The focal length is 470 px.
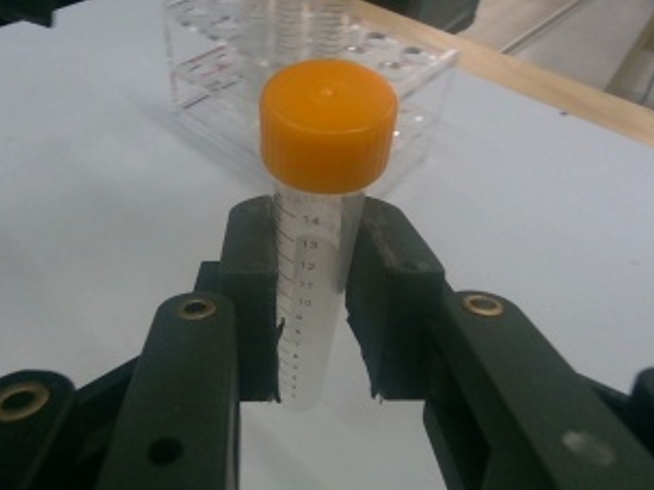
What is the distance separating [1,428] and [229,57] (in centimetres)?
25.0

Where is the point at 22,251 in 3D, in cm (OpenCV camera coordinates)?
(-15.5, 0.3, 22.3)

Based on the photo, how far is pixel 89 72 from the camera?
0.338 metres

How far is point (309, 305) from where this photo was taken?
93mm

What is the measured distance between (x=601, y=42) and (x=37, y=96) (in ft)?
7.883

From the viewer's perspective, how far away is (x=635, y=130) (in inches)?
15.78

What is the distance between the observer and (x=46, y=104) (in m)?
0.305

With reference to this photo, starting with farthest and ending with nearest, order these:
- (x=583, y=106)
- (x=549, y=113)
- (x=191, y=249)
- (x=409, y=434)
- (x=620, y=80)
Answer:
(x=620, y=80)
(x=583, y=106)
(x=549, y=113)
(x=191, y=249)
(x=409, y=434)

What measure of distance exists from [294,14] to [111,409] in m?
0.203

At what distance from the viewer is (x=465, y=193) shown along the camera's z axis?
29.4 centimetres

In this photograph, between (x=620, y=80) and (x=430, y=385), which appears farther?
(x=620, y=80)

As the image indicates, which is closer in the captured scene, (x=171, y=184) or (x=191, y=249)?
(x=191, y=249)

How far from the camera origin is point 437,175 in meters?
0.302

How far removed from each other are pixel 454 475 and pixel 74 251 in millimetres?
217

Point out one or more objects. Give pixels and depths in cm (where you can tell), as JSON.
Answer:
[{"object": "clear rack", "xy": [221, 87]}, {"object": "graduated tube", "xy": [318, 242], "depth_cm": 7.7}]

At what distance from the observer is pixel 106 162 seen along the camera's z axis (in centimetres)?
27.4

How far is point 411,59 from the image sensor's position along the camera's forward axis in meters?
0.253

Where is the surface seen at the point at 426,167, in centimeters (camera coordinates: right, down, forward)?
(6.2, -5.0, 30.7)
